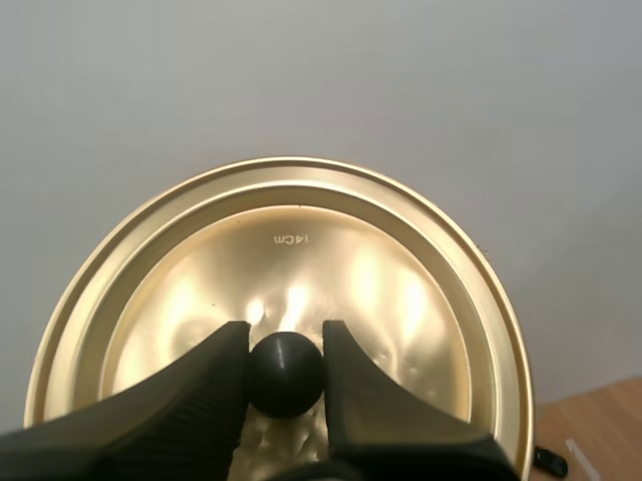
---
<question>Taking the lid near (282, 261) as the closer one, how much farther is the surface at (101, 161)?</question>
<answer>Around 140 mm</answer>
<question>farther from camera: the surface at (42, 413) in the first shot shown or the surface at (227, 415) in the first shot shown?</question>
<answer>The surface at (42, 413) in the first shot shown</answer>
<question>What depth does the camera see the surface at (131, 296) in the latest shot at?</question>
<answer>Around 144 mm</answer>
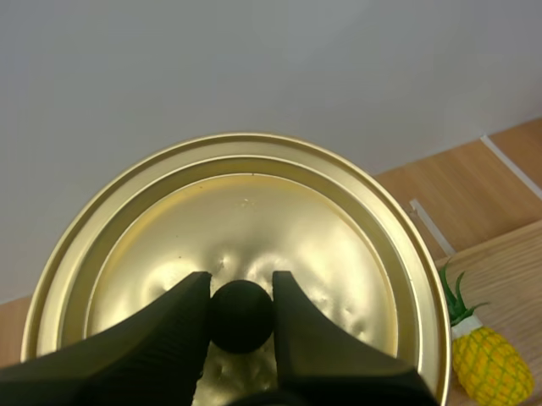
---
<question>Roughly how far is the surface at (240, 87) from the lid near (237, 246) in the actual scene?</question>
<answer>Around 178 mm</answer>
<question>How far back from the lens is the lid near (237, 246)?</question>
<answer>Around 144 mm</answer>
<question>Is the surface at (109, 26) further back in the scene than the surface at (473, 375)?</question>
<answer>Nope</answer>
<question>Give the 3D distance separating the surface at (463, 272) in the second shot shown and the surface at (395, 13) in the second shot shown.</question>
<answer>Around 295 mm</answer>
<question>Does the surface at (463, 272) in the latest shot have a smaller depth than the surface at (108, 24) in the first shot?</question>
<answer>Nope</answer>
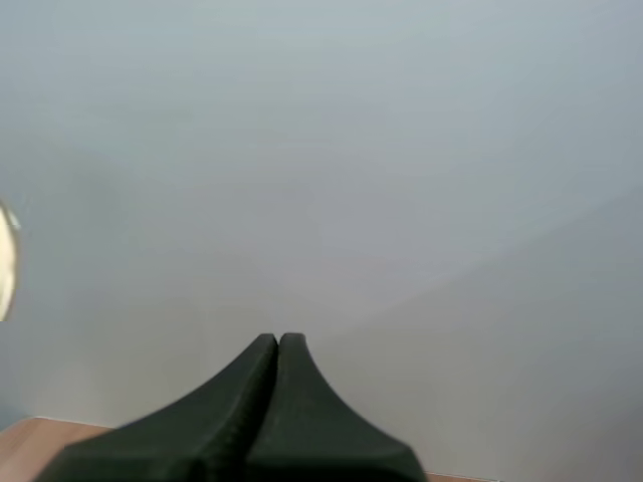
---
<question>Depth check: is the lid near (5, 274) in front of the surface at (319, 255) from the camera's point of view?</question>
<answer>Yep</answer>
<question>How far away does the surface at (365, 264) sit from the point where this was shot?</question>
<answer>Around 404 mm</answer>
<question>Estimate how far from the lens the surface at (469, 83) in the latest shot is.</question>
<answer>Around 297 mm</answer>
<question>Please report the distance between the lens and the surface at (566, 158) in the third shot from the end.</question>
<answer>Around 369 mm</answer>
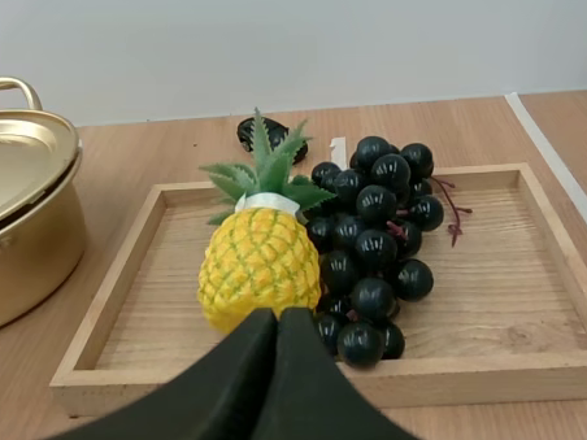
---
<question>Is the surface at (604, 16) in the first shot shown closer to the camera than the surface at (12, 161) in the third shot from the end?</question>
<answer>Nope</answer>
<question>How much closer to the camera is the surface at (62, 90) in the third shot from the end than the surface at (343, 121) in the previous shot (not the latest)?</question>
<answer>102 mm</answer>
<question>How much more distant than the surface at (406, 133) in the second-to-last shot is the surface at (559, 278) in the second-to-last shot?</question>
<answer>Around 54 mm</answer>
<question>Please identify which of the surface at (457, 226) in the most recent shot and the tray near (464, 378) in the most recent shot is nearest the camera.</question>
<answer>The tray near (464, 378) in the most recent shot</answer>
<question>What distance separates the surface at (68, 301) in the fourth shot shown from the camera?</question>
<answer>Around 323 mm</answer>
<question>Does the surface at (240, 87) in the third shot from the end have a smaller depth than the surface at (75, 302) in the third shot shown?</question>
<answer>Yep</answer>
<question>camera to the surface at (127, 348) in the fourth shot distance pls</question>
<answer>Around 277 mm</answer>
